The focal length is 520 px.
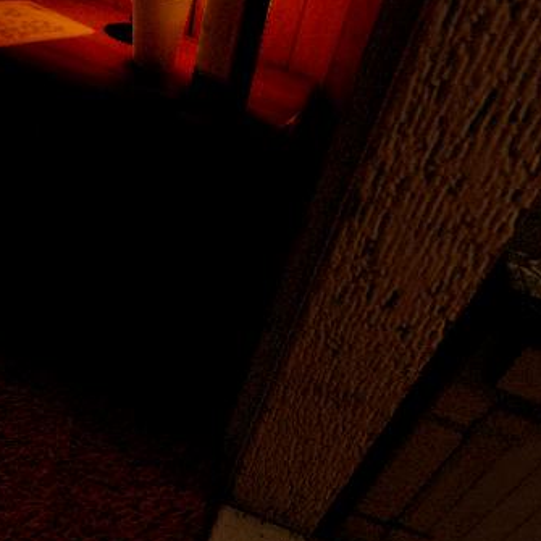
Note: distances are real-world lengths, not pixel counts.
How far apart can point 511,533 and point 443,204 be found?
76 centimetres

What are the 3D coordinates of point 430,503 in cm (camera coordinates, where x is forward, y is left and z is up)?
(104, -33, -49)

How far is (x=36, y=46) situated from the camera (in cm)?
98

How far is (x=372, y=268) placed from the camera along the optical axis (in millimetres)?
777

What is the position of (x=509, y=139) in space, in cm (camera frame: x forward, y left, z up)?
(64, -29, 16)

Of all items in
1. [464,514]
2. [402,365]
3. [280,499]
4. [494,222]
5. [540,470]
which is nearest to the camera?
[494,222]

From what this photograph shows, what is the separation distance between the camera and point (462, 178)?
679 millimetres

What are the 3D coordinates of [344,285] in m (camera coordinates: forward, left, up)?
(0.80, -0.12, -0.03)

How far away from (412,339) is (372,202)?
0.80 feet

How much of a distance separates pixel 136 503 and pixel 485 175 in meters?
1.02

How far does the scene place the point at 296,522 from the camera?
116cm

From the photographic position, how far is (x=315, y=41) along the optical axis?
1.28 m

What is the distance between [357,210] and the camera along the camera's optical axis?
736 mm

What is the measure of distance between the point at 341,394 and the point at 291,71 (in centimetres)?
83

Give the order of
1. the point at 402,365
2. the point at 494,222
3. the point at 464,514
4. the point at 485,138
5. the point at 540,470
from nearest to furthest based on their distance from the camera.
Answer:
1. the point at 485,138
2. the point at 494,222
3. the point at 402,365
4. the point at 540,470
5. the point at 464,514

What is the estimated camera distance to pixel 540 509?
0.98 m

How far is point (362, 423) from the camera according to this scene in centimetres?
95

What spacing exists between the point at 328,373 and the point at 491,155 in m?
0.44

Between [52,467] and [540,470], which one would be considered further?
[52,467]

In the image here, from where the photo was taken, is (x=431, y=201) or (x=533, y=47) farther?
(x=431, y=201)

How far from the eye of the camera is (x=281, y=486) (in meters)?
1.10

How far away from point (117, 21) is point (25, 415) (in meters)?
0.98

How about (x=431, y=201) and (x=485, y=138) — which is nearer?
(x=485, y=138)
